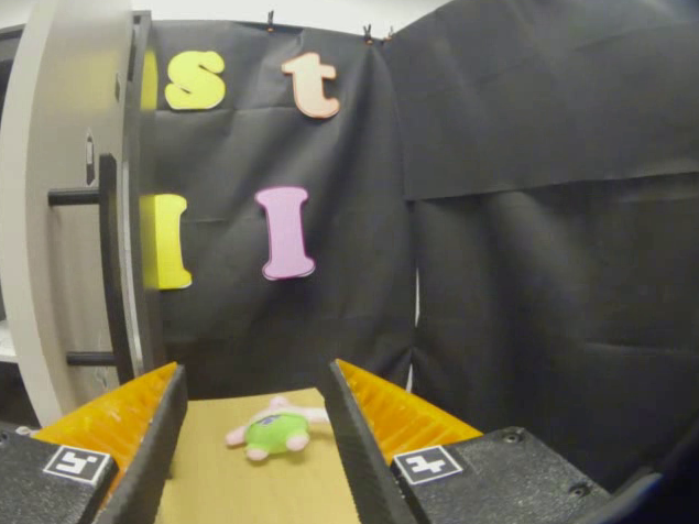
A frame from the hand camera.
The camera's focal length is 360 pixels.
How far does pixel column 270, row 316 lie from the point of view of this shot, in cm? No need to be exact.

101

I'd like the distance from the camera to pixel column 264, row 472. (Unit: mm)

577

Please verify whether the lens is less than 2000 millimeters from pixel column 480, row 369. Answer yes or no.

Yes.

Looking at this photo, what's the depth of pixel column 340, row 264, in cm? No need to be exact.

106

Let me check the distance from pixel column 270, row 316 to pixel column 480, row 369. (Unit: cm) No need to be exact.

65

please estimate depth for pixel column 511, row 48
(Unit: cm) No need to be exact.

68

